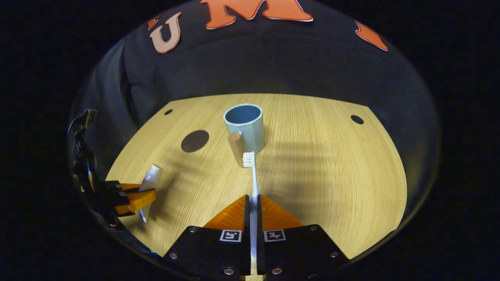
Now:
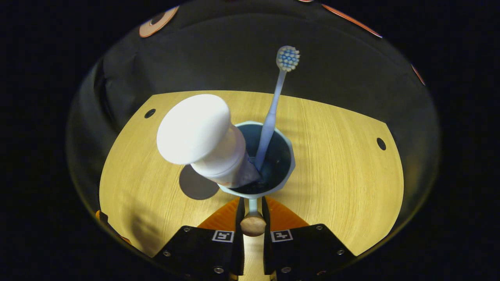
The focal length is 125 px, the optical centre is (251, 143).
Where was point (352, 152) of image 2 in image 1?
[318, 123]
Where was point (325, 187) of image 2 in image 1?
[291, 141]
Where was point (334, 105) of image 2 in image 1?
[308, 97]
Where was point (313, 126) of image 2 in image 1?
[285, 110]
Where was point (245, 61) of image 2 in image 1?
[237, 73]
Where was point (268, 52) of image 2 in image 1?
[251, 65]
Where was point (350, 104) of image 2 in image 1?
[321, 94]
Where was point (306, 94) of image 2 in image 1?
[284, 91]
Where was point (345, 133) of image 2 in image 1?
[314, 112]
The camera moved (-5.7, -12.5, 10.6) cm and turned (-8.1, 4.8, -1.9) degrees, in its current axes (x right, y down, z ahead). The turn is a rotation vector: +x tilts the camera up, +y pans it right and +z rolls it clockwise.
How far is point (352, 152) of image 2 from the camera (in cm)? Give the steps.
Same point in image 1: (318, 123)
Lens distortion: too large to triangulate
Estimated depth: about 20.7 cm
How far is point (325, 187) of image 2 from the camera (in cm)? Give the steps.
Same point in image 1: (291, 141)
Lens distortion: too large to triangulate
Estimated depth: about 17.1 cm
